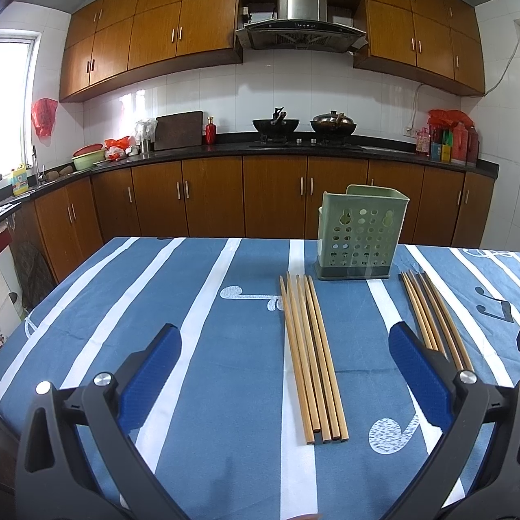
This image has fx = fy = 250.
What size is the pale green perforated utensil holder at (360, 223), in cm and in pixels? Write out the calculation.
Physical size ≈ 15.7 cm
Edges: (359, 278), (365, 185)
Size in the image = √((365 - 359)² + (278 - 185)²) = 93 px
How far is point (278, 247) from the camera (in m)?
0.507
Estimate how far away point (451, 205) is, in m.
1.530
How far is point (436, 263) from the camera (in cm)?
46.5
